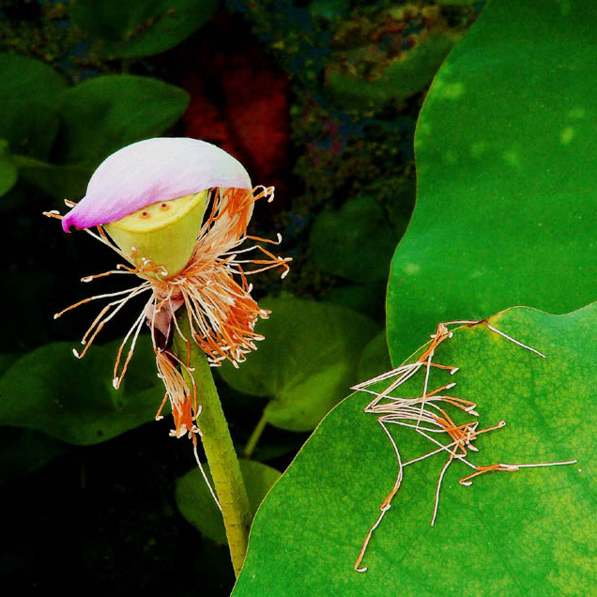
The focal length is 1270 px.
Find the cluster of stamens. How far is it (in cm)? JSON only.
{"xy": [199, 298], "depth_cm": 37.4}
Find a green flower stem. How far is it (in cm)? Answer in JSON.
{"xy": [219, 451], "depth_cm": 40.7}
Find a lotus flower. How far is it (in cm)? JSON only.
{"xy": [178, 253], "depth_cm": 36.4}
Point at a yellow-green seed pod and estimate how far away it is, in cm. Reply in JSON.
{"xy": [161, 232], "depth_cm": 35.1}
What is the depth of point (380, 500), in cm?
38.3
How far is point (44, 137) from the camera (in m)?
0.602
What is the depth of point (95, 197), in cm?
34.6
